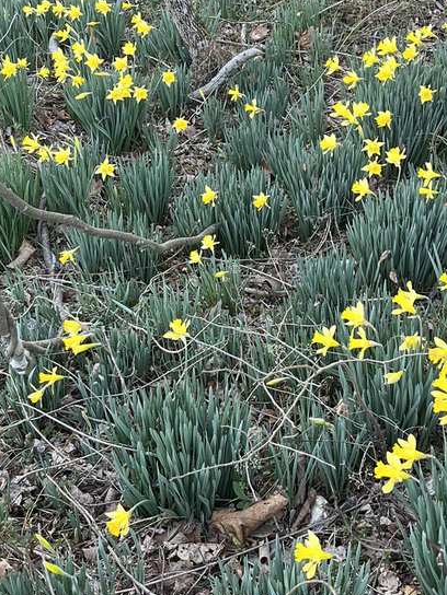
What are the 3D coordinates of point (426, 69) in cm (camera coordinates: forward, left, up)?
(361, -83, 93)

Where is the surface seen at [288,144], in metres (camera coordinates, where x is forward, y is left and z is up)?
(3.35, -0.25, 0.58)

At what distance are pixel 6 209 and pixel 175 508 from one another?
1469 millimetres

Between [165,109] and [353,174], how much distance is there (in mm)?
1200

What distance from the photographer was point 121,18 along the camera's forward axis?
4540 millimetres

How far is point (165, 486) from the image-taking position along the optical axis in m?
2.20

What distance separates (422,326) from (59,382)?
41.3 inches

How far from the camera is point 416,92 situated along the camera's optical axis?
345 centimetres

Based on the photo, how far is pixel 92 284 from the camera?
296 centimetres

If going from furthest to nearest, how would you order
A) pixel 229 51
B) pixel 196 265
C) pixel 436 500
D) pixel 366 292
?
pixel 229 51 > pixel 196 265 > pixel 366 292 > pixel 436 500

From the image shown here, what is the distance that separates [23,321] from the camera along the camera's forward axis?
2.87 metres

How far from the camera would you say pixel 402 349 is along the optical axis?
91.1 inches

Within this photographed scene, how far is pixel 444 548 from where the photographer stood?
5.89 ft

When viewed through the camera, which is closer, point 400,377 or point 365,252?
point 400,377

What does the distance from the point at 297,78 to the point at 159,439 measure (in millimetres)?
2624

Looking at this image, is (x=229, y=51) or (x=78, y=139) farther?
(x=229, y=51)

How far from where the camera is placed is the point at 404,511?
7.30 ft

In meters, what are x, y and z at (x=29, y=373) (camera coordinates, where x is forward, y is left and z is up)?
(2.58, 0.55, -0.21)

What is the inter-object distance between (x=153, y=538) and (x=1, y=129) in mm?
2361

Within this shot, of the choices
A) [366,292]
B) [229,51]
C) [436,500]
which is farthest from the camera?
[229,51]

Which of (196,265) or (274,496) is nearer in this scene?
(274,496)

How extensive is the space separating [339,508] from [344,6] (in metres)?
3.47

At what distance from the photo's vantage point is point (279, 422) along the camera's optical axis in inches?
92.7
